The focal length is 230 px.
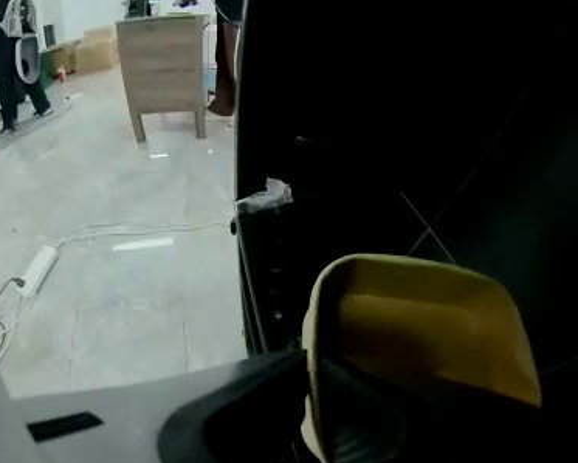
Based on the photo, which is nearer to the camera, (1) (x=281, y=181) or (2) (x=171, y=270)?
(1) (x=281, y=181)

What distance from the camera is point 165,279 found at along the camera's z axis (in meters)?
0.83

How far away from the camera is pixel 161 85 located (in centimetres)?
114.2

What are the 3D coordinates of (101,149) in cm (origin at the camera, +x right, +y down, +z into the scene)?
(-123.4, -53.4, 129.3)

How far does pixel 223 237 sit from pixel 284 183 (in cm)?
82.1

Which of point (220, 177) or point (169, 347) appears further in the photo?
point (220, 177)

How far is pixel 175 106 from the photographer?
1257 mm

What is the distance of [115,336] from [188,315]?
0.27 metres

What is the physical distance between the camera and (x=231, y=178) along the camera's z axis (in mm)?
1248

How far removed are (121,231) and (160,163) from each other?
0.51 m

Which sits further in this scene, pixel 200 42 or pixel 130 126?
pixel 130 126

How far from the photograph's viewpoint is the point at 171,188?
44.85 inches

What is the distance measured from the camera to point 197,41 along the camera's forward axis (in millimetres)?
1022

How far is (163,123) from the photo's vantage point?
1570mm

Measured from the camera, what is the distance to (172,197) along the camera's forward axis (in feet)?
3.61

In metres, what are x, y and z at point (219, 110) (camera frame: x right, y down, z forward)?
(-0.540, -0.916, 1.656)

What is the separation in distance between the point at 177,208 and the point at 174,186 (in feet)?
0.54
